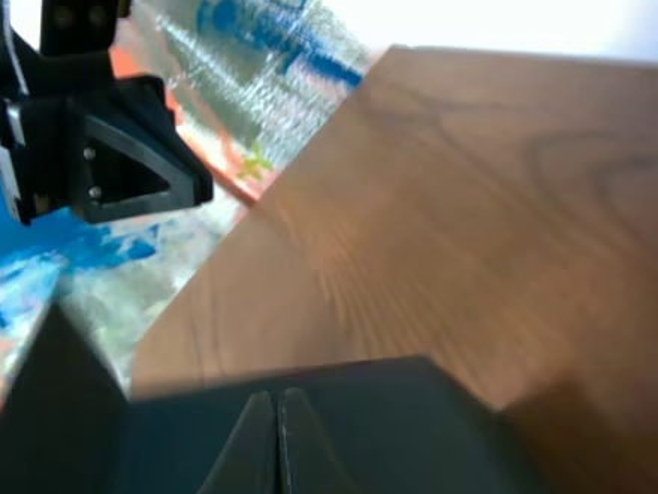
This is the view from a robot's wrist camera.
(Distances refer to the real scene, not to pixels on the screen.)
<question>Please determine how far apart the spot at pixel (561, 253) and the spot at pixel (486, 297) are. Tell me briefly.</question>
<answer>Somewhere around 6.3cm.</answer>
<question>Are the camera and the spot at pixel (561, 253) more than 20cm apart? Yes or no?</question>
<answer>Yes.</answer>
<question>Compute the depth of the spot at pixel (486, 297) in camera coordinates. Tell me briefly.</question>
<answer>Approximately 40.6cm.</answer>
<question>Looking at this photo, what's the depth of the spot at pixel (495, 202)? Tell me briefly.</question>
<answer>The camera is 46.1cm from the spot at pixel (495, 202).</answer>
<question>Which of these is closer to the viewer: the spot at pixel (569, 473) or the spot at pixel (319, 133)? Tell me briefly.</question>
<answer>The spot at pixel (569, 473) is closer to the camera.</answer>
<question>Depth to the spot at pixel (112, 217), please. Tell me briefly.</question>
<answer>Looks like 24.1cm.</answer>
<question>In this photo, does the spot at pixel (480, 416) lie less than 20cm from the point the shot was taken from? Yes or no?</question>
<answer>No.</answer>
